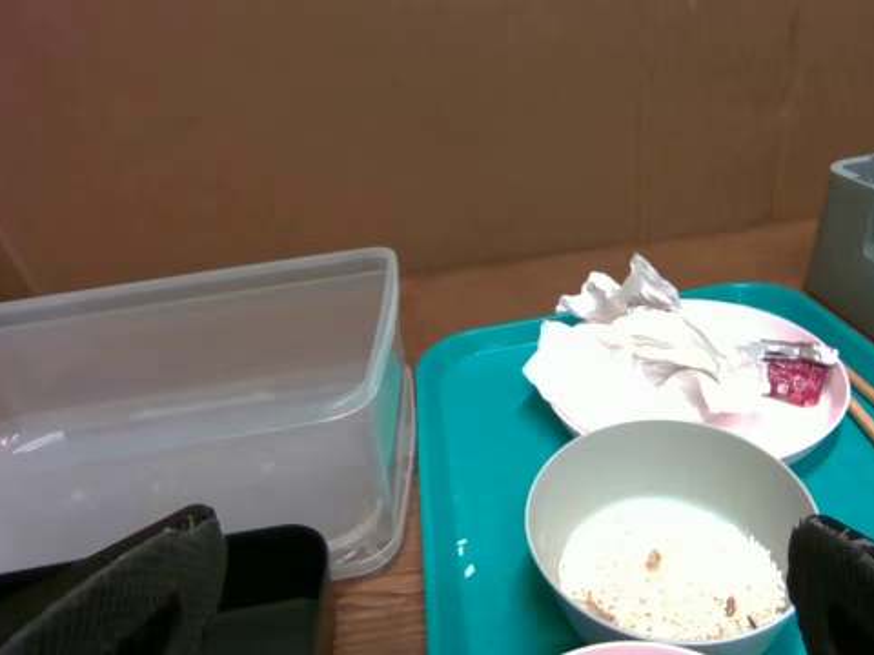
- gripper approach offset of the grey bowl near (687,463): 0.17 meters
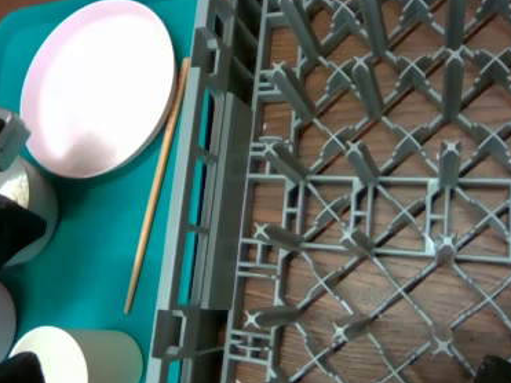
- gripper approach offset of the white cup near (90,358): 0.17 meters
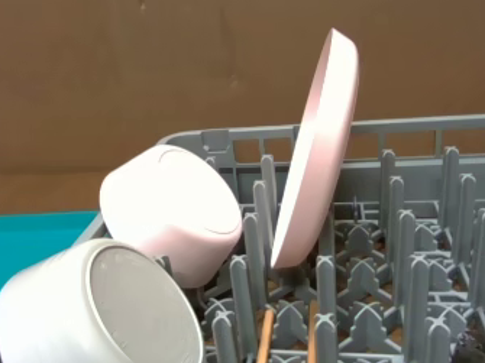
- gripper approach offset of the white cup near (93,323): 0.09 meters
